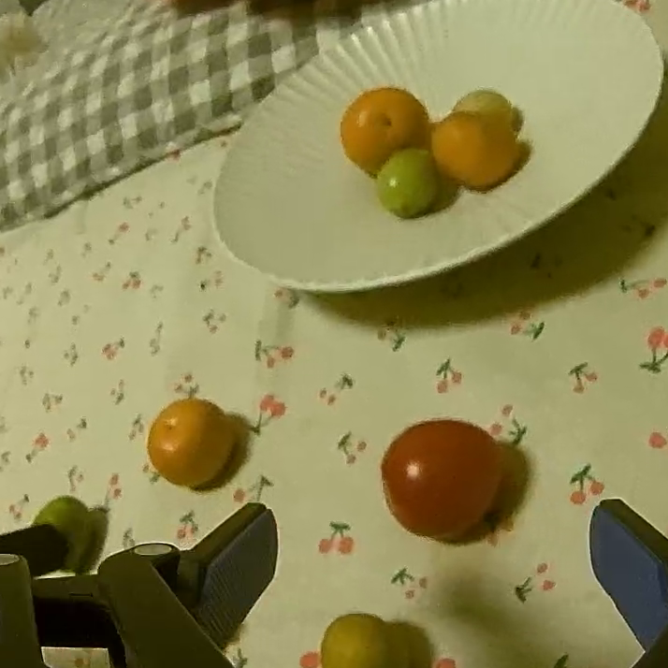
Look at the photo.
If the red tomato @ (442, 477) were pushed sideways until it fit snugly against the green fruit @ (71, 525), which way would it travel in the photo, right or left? Left
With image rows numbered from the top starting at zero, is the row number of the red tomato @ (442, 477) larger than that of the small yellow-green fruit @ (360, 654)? No
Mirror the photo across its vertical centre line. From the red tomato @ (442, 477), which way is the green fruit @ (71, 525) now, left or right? Right
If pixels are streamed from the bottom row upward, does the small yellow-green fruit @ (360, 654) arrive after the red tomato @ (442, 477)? No
